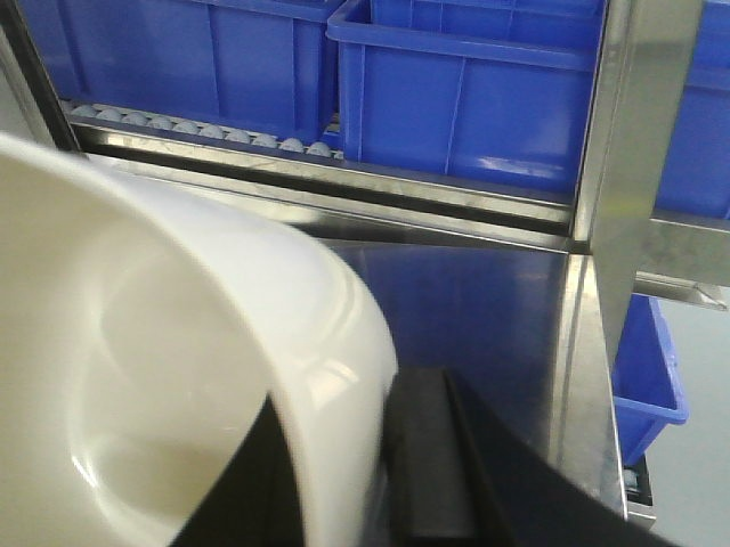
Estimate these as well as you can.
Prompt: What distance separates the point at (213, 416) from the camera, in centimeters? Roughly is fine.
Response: roughly 16cm

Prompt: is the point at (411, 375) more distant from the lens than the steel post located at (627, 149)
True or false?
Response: false

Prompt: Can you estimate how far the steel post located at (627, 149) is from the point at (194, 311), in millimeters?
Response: roughly 456mm

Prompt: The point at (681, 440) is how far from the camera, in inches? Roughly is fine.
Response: roughly 49in

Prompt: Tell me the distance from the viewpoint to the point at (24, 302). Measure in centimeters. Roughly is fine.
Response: roughly 15cm

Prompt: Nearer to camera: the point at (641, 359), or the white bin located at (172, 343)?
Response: the white bin located at (172, 343)

